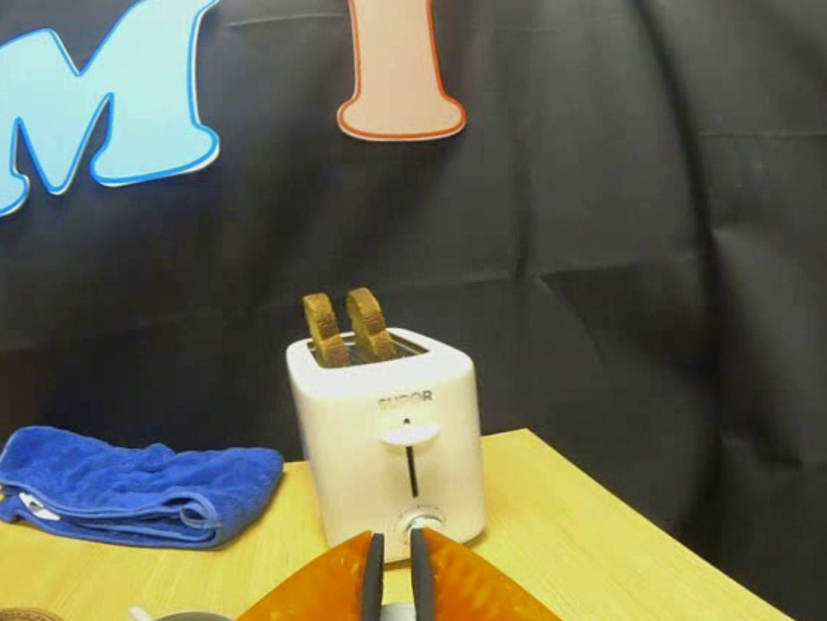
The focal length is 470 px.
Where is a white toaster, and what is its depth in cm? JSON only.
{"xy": [385, 412], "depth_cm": 28.7}
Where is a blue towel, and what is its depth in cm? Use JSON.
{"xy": [155, 498], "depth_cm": 35.6}
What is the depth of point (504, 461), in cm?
47.7
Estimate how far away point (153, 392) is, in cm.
47.2
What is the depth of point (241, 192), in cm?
46.1
